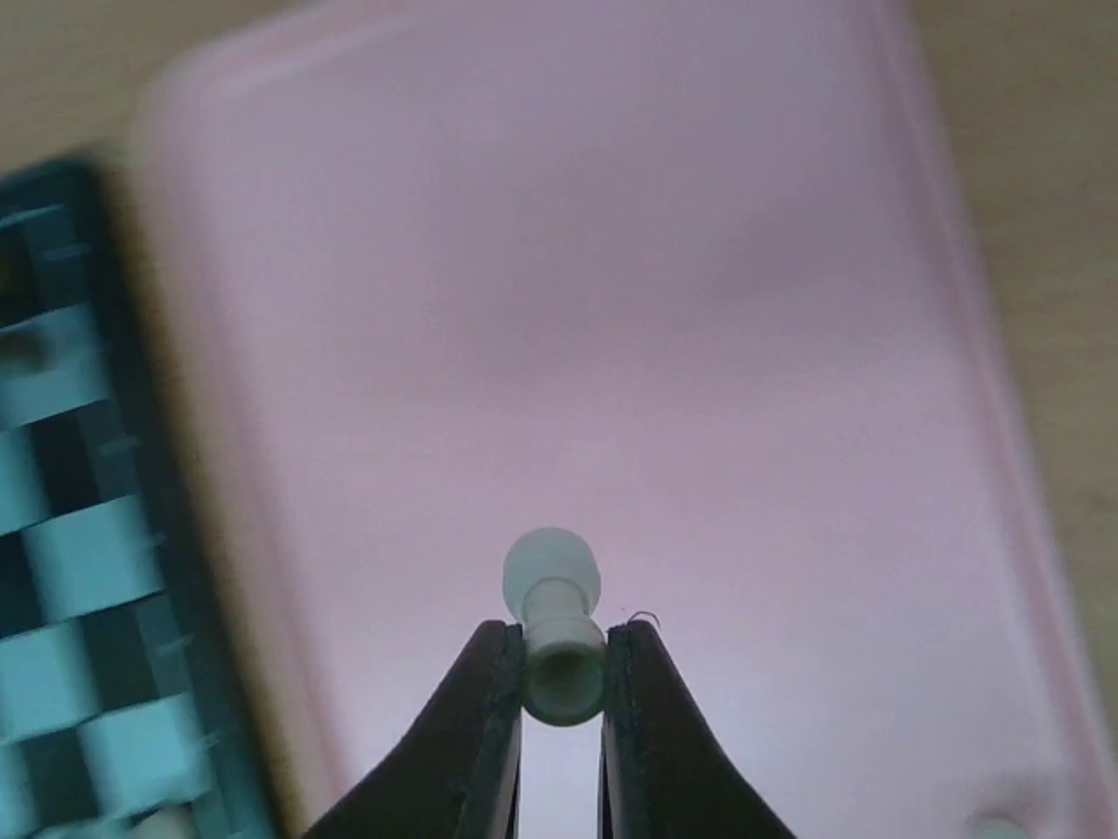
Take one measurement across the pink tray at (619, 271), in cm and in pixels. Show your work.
Actual size ≈ 24.0 cm
Opposite edges: (236, 548), (995, 344)
Size in the image = √((995 − 236)² + (548 − 344)²) = 786 px
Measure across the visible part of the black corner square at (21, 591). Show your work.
Actual size ≈ 3.0 cm
Opposite edges: (21, 539), (21, 631)
Size in the image = 631 − 539 = 92 px
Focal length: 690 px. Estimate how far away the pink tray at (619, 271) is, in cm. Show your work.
Depth = focal length × actual size ÷ size in the image = 690 × 24.0 ÷ 786 = 21.1 cm
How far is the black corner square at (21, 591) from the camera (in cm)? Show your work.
Depth = focal length × actual size ÷ size in the image = 690 × 3.0 ÷ 92 = 22.5 cm
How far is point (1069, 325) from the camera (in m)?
0.190
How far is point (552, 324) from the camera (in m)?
0.208
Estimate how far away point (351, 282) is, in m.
0.217
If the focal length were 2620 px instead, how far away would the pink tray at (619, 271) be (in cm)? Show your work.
Depth = focal length × actual size ÷ size in the image = 2620 × 24.0 ÷ 786 = 80.0 cm
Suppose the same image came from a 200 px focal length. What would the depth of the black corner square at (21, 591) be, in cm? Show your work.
Depth = focal length × actual size ÷ size in the image = 200 × 3.0 ÷ 92 = 6.5 cm
